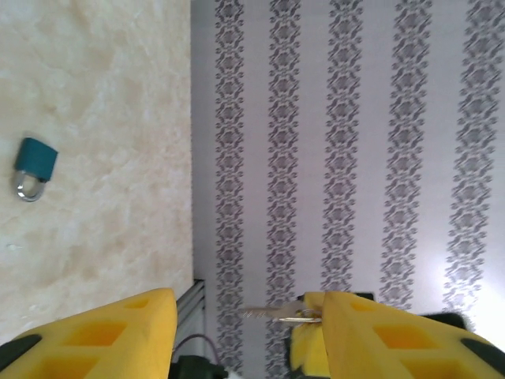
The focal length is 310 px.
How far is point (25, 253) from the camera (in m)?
0.321
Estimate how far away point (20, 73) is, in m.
0.310
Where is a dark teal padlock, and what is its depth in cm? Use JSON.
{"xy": [35, 159], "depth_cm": 31.6}
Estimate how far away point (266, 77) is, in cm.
73.4
